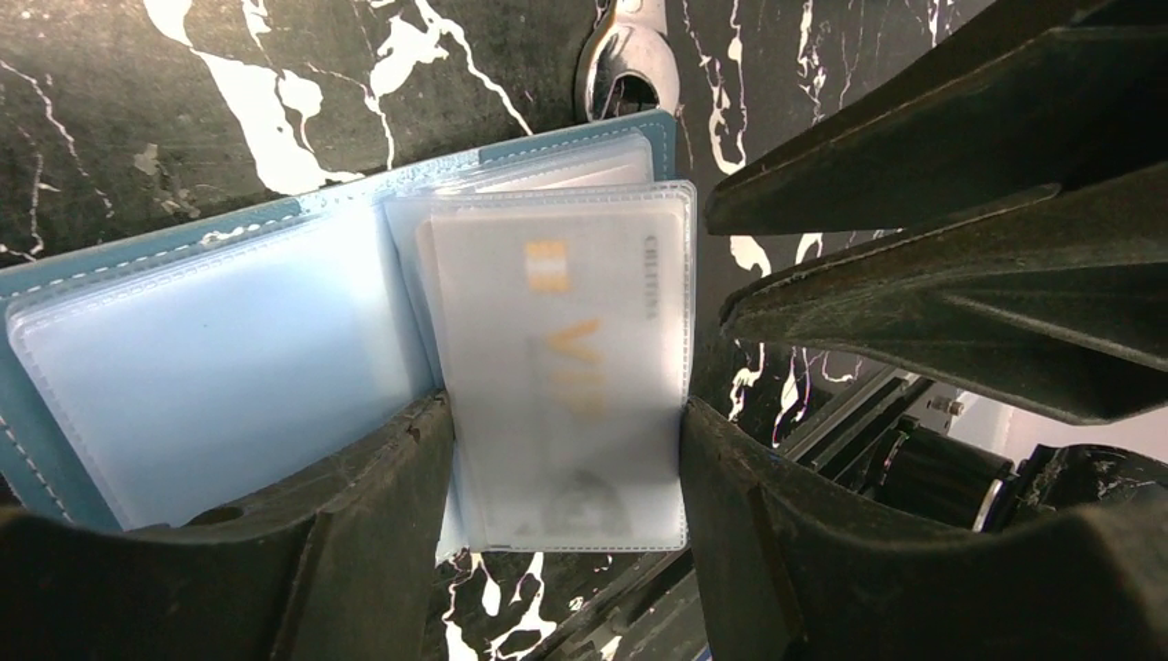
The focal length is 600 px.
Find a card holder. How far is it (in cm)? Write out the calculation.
Position in the image: (557, 267)
Endpoints: (445, 379), (690, 364)
Span in the image = sqrt((690 - 445)^2 + (379 - 364)^2) = 245 px
Real span: about 5.5 cm
Distance from the camera = focal length * real span / span in the image = 600 * 5.5 / 245 = 13.5 cm
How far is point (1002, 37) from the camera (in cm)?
9.9
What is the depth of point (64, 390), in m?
0.092
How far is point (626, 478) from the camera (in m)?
0.146
